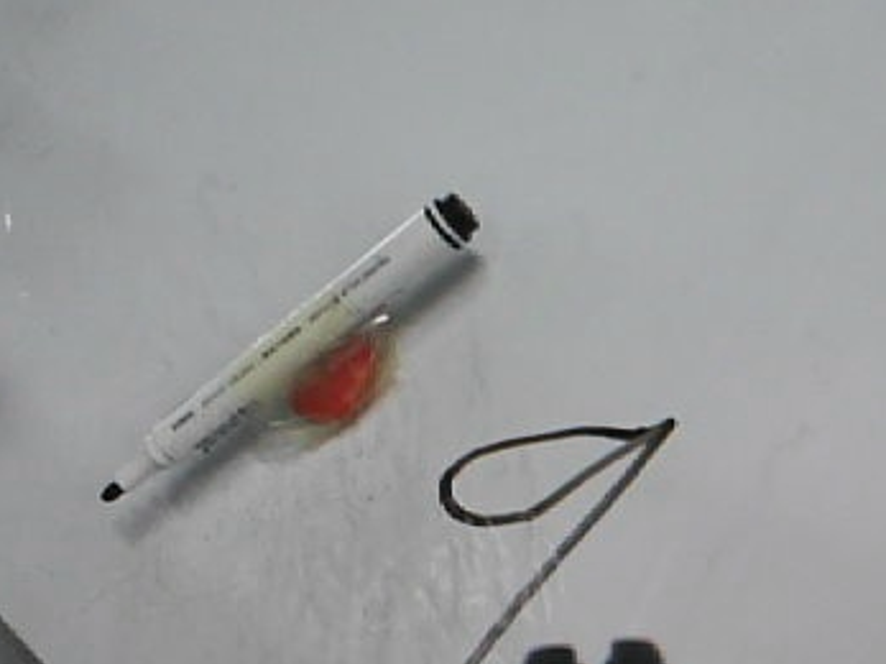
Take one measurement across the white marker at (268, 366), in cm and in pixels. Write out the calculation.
Physical size ~ 14.1 cm
Edges: (102, 498), (469, 209)
Size in pixels = sqrt((469 - 102)**2 + (498 - 209)**2) = 467 px
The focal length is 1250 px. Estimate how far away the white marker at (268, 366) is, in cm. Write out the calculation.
Depth = focal length * physical size / size in pixels = 1250 * 14.1 / 467 = 37.7 cm
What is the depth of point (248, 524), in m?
0.372
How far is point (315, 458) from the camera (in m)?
0.371
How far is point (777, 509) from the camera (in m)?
0.304
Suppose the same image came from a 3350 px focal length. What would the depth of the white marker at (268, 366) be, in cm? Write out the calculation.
Depth = focal length * physical size / size in pixels = 3350 * 14.1 / 467 = 101.1 cm
